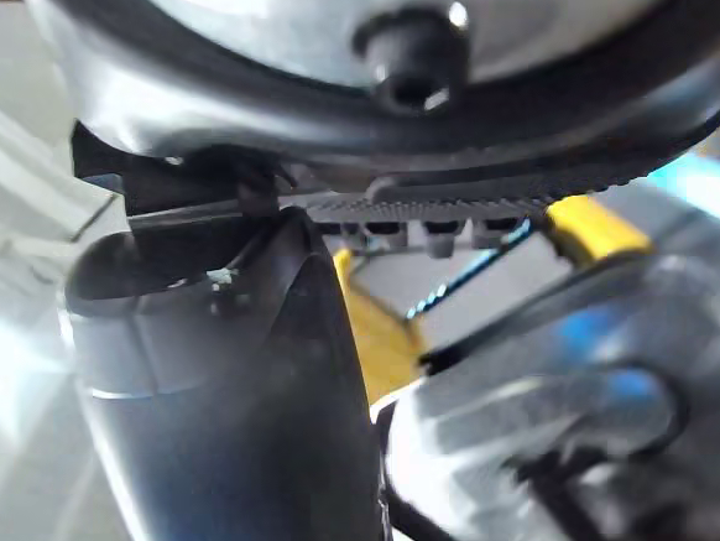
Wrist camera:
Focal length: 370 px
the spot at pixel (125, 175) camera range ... 6 cm
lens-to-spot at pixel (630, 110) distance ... 5 cm
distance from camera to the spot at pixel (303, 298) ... 6 cm
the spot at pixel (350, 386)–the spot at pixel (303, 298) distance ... 2 cm
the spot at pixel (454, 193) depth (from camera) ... 7 cm
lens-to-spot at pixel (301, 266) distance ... 6 cm
